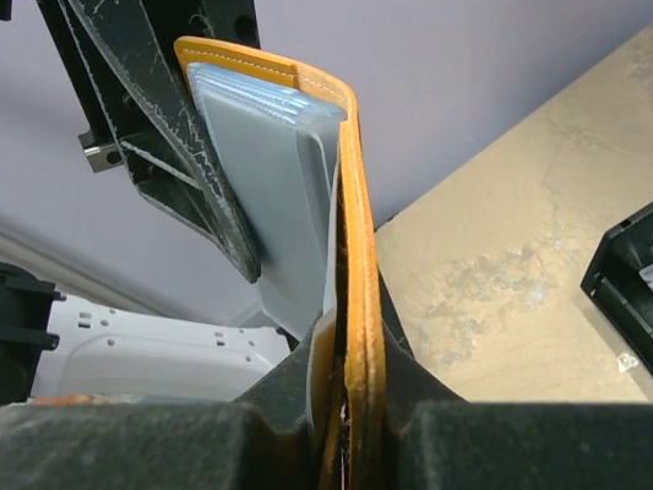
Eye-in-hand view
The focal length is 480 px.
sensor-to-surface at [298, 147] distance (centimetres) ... 12.3
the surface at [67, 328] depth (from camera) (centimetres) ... 34.9
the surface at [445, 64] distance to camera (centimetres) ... 59.5
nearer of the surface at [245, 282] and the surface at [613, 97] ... surface at [613, 97]
